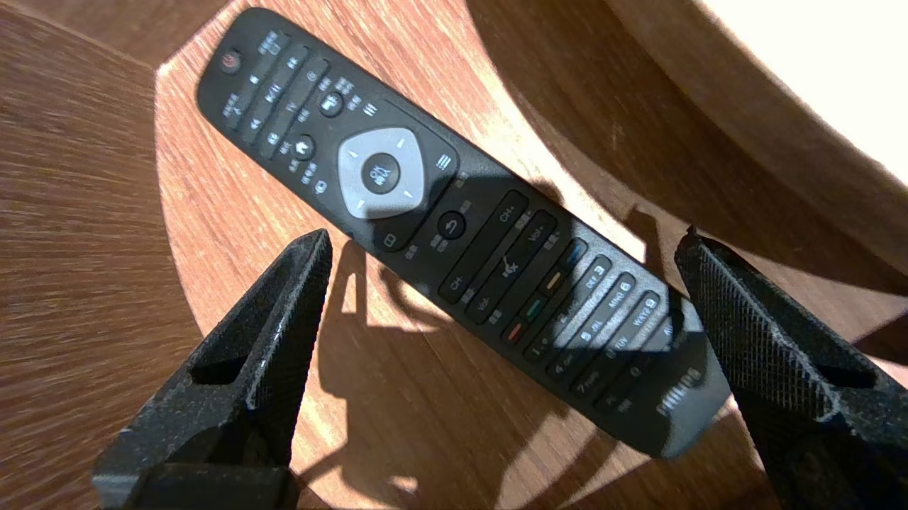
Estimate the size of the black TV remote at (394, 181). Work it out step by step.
Physical size ≈ 21.5 cm
Endpoints: (214, 51), (714, 413)
Size in the image = √((714 − 214)² + (413 − 51)²) = 617 px
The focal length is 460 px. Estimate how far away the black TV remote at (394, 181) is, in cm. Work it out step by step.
Distance = focal length × physical size / size in the image = 460 × 21.5 / 617 = 16.0 cm
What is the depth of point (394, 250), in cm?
16.0
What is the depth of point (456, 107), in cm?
16.4
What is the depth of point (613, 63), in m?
0.15
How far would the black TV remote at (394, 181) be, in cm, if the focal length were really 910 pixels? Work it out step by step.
Distance = focal length × physical size / size in the image = 910 × 21.5 / 617 = 31.7 cm
